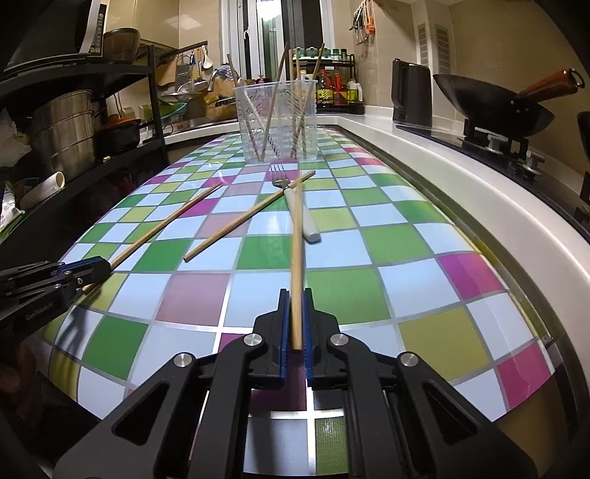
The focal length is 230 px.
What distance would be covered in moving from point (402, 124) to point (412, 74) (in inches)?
7.75

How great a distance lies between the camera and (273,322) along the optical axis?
0.093 meters

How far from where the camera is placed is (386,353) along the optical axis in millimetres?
99

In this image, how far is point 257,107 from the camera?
35.8cm

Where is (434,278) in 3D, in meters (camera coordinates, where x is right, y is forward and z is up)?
(0.098, 0.134, -0.026)

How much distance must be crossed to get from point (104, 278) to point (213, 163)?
0.351 m

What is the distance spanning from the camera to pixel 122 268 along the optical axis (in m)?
0.165

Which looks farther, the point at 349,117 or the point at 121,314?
the point at 349,117

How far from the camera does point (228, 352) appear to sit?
7.1cm

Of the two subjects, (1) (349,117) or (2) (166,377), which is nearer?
(2) (166,377)

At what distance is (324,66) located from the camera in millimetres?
1100

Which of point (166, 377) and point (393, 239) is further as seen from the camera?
point (393, 239)

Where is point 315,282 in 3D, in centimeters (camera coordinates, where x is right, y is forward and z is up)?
(1.4, 14.7, -2.7)

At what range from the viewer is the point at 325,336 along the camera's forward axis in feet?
0.274

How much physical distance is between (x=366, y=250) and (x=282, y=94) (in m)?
0.326

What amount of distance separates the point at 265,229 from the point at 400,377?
0.168m

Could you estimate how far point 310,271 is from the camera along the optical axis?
0.156m

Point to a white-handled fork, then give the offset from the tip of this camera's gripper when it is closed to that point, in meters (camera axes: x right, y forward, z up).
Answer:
[309,226], offset (0.011, 0.059, 0.049)
